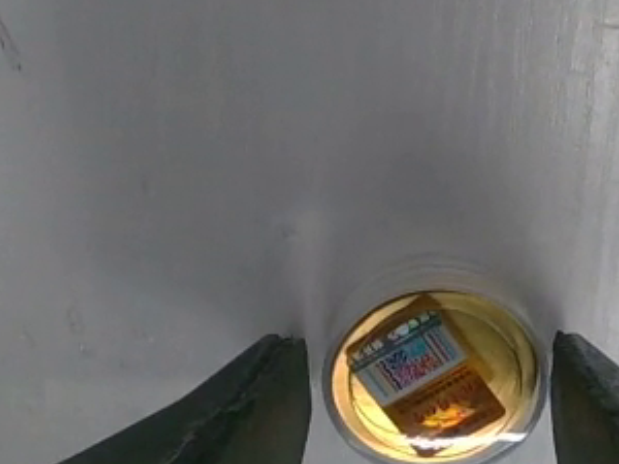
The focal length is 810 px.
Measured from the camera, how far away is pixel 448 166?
0.14 m

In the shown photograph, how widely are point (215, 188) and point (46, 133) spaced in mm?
30

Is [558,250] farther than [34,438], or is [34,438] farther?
[34,438]

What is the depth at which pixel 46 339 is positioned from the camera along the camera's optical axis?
159 millimetres

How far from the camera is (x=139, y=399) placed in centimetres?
16.2

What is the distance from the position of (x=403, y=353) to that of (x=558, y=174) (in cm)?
4.1

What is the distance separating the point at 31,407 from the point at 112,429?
0.052ft

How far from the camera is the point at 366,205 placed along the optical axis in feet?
0.47

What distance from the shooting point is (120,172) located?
0.478 feet

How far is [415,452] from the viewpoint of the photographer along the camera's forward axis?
14.3 cm

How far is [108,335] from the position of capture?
158 millimetres

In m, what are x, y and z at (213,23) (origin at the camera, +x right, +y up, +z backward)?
(-0.015, 0.034, -0.135)

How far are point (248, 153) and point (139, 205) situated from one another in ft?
0.07

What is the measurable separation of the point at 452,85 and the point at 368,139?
0.02 metres

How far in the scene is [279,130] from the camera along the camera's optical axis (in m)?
0.14

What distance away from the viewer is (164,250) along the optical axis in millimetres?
150

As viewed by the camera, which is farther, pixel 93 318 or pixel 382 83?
pixel 93 318

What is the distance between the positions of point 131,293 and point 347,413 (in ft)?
0.15

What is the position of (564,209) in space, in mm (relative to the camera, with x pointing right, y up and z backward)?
(45, 4, -139)

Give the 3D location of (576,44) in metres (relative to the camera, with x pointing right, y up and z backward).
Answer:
(0.044, 0.031, -0.129)
